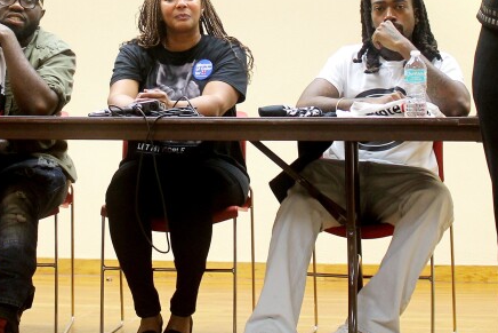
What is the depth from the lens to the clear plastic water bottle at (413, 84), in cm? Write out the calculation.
Edges: (414, 50), (415, 117)
Actual size across the view ≈ 18.4 cm
Size in the image = √((415 − 414)² + (117 − 50)²) = 67 px
Focal length ≈ 1000 px
Distance from the camera = focal length × actual size ÷ size in the image = 1000 × 18.4 ÷ 67 = 274.6 cm
